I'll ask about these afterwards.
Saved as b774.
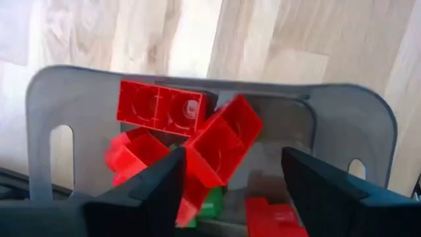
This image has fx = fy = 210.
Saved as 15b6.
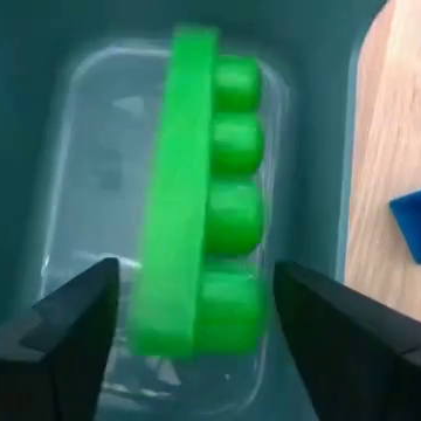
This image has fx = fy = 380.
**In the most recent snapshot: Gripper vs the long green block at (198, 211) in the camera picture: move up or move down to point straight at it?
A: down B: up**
B

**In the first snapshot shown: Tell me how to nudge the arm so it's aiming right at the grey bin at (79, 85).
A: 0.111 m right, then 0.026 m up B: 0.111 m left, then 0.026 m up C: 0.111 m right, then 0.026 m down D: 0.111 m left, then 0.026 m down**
B

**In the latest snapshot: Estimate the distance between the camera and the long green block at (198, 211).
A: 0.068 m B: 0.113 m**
B

